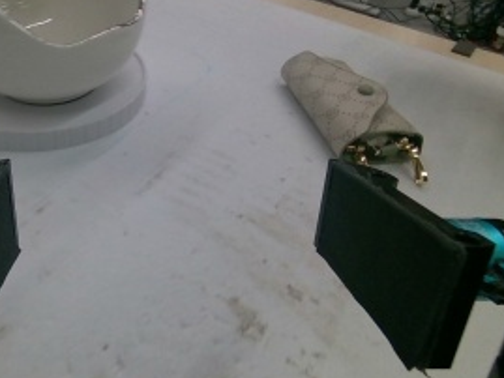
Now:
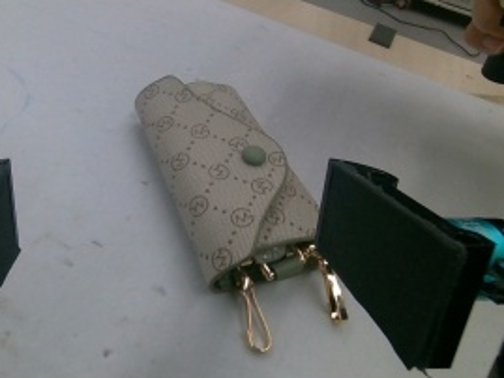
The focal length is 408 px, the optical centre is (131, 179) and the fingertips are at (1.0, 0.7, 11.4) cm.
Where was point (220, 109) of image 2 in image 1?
[342, 68]
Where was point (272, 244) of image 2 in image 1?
[379, 132]
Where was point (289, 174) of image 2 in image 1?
[388, 103]
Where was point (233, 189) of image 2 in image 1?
[353, 105]
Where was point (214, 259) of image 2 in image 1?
[344, 137]
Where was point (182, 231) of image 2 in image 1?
[318, 133]
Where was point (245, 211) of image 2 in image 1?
[363, 113]
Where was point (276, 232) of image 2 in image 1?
[381, 127]
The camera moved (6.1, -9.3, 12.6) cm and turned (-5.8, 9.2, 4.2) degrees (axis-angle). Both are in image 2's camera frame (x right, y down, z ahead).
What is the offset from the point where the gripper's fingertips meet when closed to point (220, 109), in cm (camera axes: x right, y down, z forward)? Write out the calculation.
Match in image 1: (342, 68)
Lens distortion: small
With the camera's turn undone = (342, 68) rotated by (5.8, -9.2, -4.2) degrees = (261, 19)
Shift in y = 19 − 109 = -90 px
Pixels from centre = 19 − 179 = -160 px
Depth = (focal length × move down − pixels from centre × move ahead) / shift = (408 × (-9.3) − (-160) × 12.6) / (-90) = (-3794.4 − (-2016)) / (-90) = -1778.4 / (-90) = 19.8 cm
Right of the camera = (x − centre x) × depth / focal length = (220 − 131) × 19.8 / 408 = 4.3 cm
Down from the camera = (y − centre y) × depth / focal length = (109 − 179) × 19.8 / 408 = -3.4 cm
From the fingertips = (right, down, depth) − fingertips = (4.3, -3.4, 19.8) − (1.0, 0.7, 11.4) = (3.3, -4.1, 8.4) cm
Between the fingers? no
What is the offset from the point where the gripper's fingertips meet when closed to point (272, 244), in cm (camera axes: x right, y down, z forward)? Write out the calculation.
Match in image 1: (379, 132)
Lens distortion: small
With the camera's turn undone = (379, 132) rotated by (5.8, -9.2, -4.2) degrees = (295, 80)
Shift in y = 80 − 244 = -164 px
Pixels from centre = 80 − 179 = -99 px
Depth = (focal length × move down − pixels from centre × move ahead) / shift = (408 × (-9.3) − (-99) × 12.6) / (-164) = (-3794.4 − (-1247.4)) / (-164) = -2547 / (-164) = 15.5 cm
Right of the camera = (x − centre x) × depth / focal length = (272 − 131) × 15.5 / 408 = 5.4 cm
Down from the camera = (y − centre y) × depth / focal length = (244 − 179) × 15.5 / 408 = 2.5 cm
From the fingertips = (right, down, depth) − fingertips = (5.4, 2.5, 15.5) − (1.0, 0.7, 11.4) = (4.4, 1.8, 4.1) cm
Between the fingers? no
